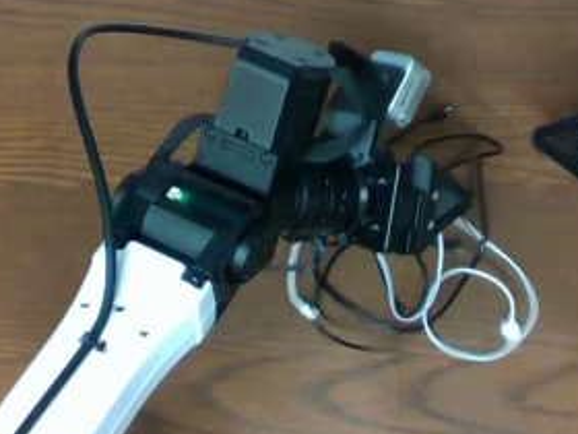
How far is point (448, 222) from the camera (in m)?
0.67
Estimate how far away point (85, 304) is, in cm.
47.5
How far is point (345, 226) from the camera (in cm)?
63.0
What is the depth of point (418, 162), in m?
0.63
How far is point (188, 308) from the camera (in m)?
0.48
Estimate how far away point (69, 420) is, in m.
0.44
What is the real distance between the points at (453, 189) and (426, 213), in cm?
4.2
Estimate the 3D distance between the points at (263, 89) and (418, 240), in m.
0.17
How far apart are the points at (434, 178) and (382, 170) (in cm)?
3.5
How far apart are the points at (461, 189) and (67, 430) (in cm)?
34.0
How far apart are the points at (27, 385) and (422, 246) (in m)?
0.29
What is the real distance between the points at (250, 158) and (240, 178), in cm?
1.5
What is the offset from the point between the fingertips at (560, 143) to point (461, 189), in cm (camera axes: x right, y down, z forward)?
-10.3, 4.7, -14.0
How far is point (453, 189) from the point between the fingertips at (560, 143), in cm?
19.2
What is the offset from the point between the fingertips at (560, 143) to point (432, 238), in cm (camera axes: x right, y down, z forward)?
-12.5, 8.3, -16.0
